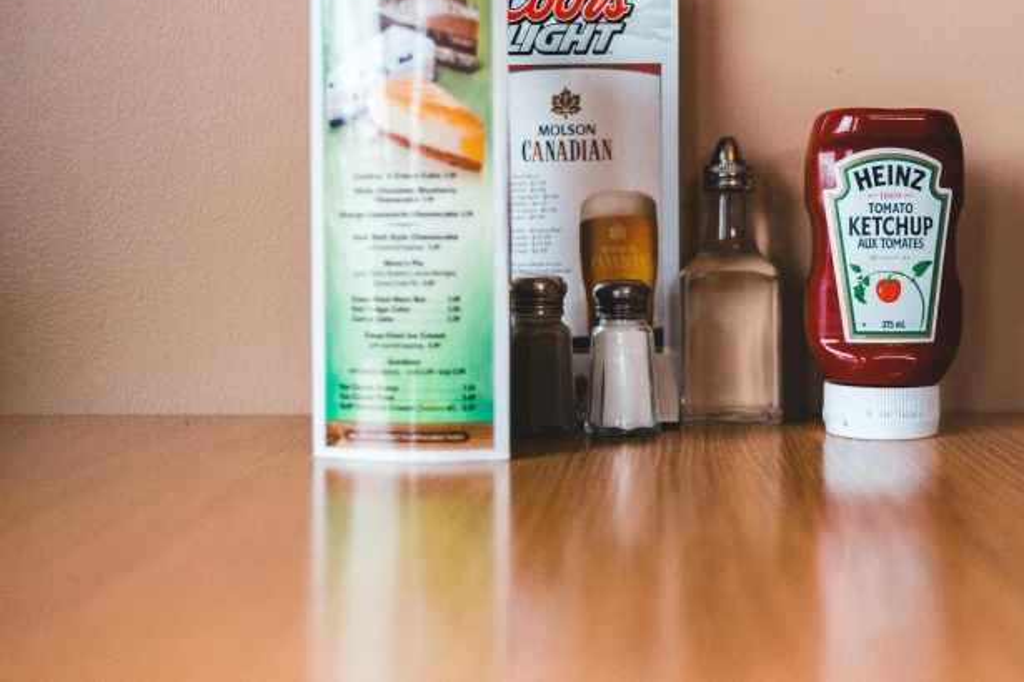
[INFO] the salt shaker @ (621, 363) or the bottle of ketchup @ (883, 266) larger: The bottle of ketchup.
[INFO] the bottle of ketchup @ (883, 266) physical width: 8 centimetres.
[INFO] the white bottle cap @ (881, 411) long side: 6 centimetres.
